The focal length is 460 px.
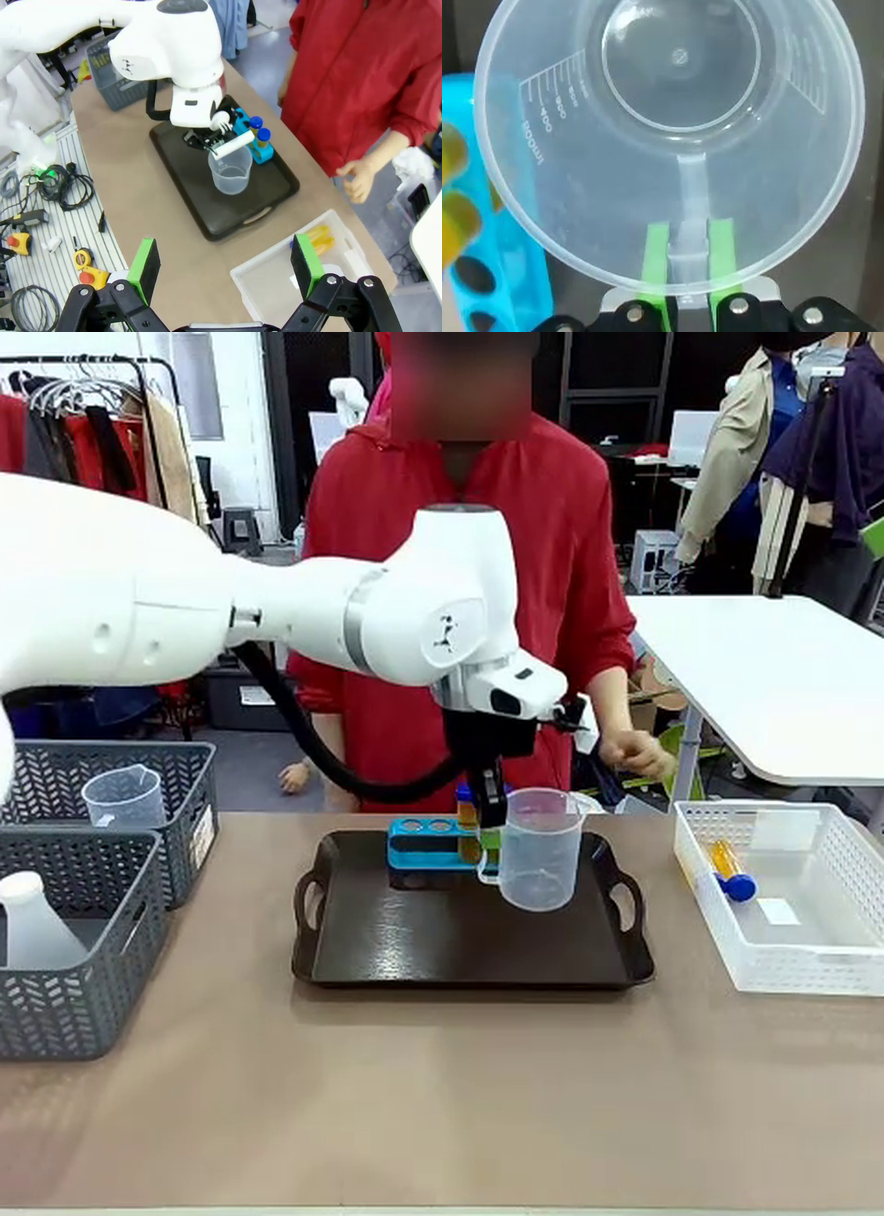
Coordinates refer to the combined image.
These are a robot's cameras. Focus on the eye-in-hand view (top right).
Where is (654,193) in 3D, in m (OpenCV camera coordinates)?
(-0.003, 0.010, 0.162)

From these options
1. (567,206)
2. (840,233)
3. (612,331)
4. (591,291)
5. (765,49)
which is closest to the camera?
(612,331)

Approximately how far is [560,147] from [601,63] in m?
0.071

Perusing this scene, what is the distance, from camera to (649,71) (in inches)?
8.12

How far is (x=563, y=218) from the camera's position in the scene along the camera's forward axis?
12.3 cm

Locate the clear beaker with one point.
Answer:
[674,69]

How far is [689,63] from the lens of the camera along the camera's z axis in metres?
0.204

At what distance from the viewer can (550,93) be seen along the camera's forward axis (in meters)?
0.145

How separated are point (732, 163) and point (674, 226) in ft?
0.140

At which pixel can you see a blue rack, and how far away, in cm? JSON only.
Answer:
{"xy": [508, 285], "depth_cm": 24.3}

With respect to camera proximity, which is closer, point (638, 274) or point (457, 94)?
point (638, 274)

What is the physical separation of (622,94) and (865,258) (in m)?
0.189

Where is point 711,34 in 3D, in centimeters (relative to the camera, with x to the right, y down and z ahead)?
(2.2, -5.8, 19.7)

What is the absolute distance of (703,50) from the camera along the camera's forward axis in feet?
0.661

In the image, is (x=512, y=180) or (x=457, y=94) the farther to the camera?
(x=457, y=94)

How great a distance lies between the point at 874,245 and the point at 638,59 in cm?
18.8

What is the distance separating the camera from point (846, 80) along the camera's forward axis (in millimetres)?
99

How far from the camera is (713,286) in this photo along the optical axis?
0.114 metres

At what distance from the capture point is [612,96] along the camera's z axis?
0.209 m
